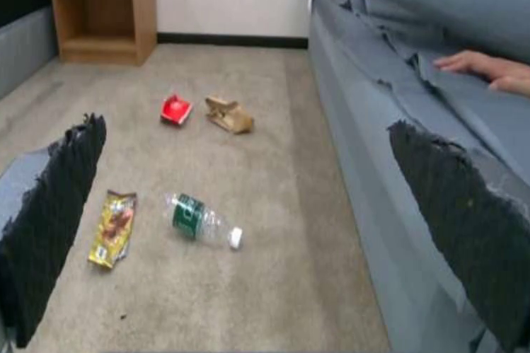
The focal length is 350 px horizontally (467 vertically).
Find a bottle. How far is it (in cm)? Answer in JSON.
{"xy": [199, 219], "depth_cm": 73.7}
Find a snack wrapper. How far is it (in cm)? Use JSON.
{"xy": [114, 228], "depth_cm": 78.0}
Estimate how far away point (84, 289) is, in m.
0.666
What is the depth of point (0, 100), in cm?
131.3
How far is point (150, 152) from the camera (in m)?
1.044
